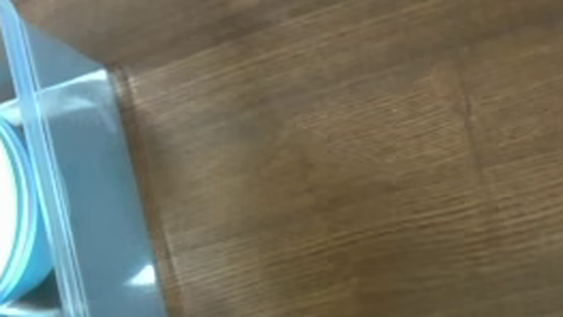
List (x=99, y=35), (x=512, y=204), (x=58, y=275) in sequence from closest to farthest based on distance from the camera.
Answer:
(x=58, y=275) < (x=512, y=204) < (x=99, y=35)

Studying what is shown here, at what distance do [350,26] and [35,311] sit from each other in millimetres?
228

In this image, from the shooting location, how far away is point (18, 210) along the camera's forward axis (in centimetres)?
32.4

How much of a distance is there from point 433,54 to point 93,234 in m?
0.182

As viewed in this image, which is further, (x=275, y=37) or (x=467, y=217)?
(x=275, y=37)

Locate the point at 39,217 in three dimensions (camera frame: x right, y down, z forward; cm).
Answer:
(-11.4, 2.8, 33.4)

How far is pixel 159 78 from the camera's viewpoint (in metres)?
0.384

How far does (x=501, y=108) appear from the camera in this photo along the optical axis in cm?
32.6

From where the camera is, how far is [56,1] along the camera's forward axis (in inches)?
16.10

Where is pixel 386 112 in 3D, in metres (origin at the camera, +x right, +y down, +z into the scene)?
(0.052, -0.022, 0.343)

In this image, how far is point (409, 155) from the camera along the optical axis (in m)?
0.337

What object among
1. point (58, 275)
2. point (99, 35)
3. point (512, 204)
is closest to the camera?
point (58, 275)

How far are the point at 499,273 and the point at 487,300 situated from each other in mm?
14

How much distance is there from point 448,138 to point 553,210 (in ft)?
0.195

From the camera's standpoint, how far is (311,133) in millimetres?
353

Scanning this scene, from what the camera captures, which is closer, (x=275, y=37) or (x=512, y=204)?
(x=512, y=204)

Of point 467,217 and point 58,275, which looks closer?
point 58,275

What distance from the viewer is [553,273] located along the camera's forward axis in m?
0.310

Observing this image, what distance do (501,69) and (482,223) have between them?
74 mm

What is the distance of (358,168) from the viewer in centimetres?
34.4

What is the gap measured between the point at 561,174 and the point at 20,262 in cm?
25.4

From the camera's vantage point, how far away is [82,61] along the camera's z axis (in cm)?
37.1

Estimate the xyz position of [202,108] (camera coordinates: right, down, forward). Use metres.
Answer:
(-0.041, -0.026, 0.374)
